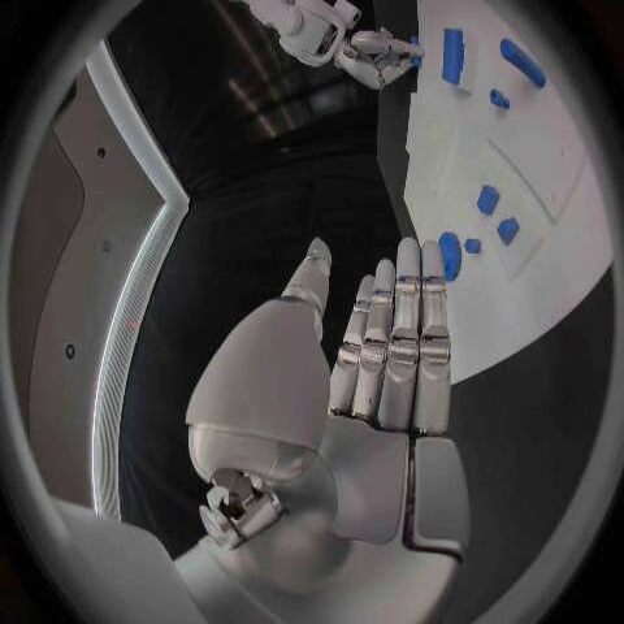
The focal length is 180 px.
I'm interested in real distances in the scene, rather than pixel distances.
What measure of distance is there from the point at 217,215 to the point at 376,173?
1232 mm

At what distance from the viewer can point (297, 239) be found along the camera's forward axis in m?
0.932

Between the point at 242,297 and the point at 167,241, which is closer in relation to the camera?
the point at 242,297

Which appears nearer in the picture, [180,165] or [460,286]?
[460,286]

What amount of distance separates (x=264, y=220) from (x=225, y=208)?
48.4cm

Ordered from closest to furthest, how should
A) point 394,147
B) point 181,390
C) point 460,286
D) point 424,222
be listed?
point 460,286 < point 424,222 < point 394,147 < point 181,390

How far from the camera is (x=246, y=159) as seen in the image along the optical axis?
1.248 metres

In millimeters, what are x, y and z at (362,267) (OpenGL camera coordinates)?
(229, 172, -791)

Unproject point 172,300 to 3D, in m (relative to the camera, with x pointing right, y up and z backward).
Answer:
(-1.027, 0.070, -1.046)

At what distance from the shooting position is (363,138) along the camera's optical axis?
3.282 feet

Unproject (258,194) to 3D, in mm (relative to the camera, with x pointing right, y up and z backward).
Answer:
(-414, 717, -1176)

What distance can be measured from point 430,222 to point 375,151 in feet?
3.559

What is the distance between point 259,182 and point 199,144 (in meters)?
0.703

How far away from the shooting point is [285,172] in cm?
119.0

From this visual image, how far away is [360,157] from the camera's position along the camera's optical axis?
1064mm

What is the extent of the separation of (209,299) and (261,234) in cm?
44.6

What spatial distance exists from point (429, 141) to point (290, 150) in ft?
4.314

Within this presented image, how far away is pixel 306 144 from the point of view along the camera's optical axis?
112.7 cm

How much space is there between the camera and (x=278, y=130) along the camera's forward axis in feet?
3.458

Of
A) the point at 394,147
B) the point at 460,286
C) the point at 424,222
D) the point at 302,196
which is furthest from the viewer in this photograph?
the point at 302,196

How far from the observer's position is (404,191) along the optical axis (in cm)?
35.8

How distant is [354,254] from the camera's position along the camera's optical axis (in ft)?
2.695

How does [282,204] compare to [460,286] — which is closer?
[460,286]
